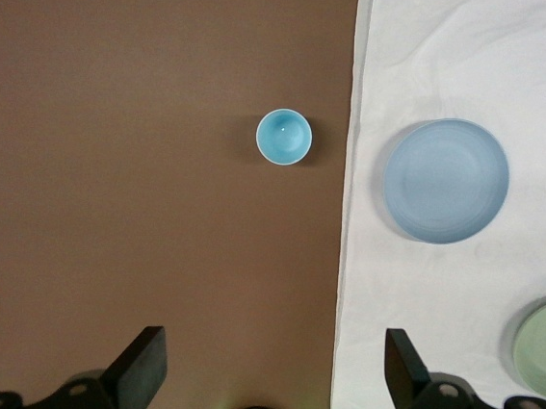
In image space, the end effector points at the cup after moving up.
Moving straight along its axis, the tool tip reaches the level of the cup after 16.7 inches.
